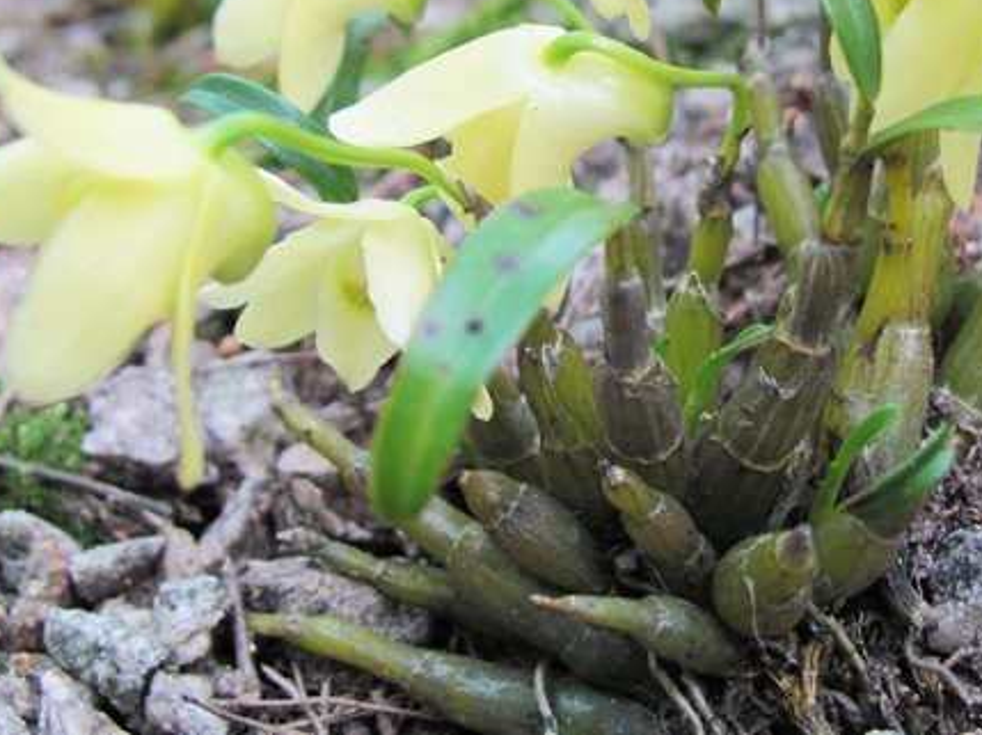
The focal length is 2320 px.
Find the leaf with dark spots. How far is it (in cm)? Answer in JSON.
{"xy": [477, 333], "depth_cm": 21.7}
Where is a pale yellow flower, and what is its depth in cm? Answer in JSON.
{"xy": [104, 225], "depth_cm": 22.7}
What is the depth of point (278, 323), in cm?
26.8
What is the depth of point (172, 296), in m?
0.231
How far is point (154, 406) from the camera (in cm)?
33.4
